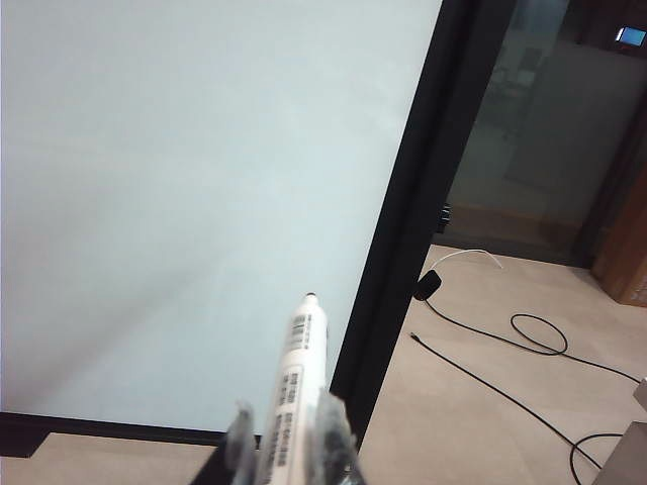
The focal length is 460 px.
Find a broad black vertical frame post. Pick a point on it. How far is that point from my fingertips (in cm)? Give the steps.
Where the fingertips would meet: pixel (286, 419), depth: about 9.6 cm
Broad black vertical frame post: pixel (470, 29), depth: about 24.9 cm
Ahead = object depth - fingertip depth = 24.9 - 9.6 = 15.3 cm
Right of the fingertips: about 8.5 cm
Down from the fingertips: about -15.1 cm
Total distance = sqrt(ahead^2 + right^2 + down^2) = sqrt(15.3^2 + 8.5^2 + (-15.1)^2) = 23.1 cm
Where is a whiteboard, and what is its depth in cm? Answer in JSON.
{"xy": [200, 147], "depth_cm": 27.7}
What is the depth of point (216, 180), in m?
0.287
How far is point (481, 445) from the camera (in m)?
1.338
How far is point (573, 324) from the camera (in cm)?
214.6
